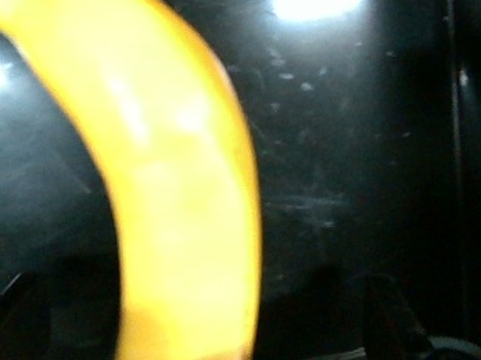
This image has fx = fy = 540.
[INFO] gripper tip distance to the banana at column 172, row 172 (centimetres): 7.0
